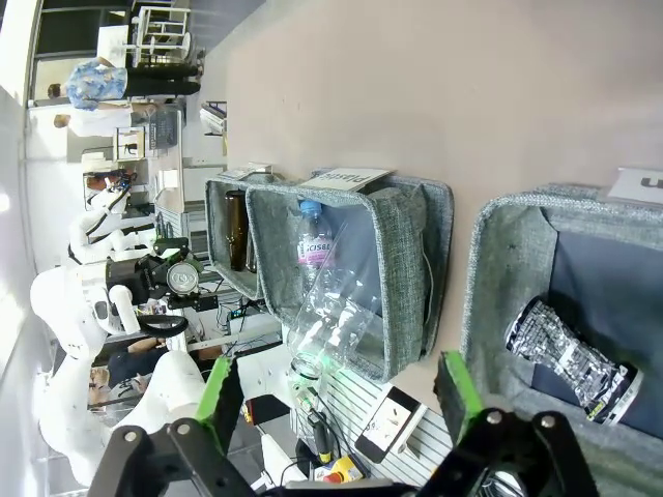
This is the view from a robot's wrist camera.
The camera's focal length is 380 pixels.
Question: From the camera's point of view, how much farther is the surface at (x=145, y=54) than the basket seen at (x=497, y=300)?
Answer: 3.289 m.

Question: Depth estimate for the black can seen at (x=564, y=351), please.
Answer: 0.252 m.

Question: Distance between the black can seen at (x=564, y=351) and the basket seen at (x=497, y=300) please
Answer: 0.081 m.

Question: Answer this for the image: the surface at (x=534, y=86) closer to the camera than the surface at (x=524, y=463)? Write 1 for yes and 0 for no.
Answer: 0

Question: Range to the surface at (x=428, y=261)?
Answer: 0.404 m.

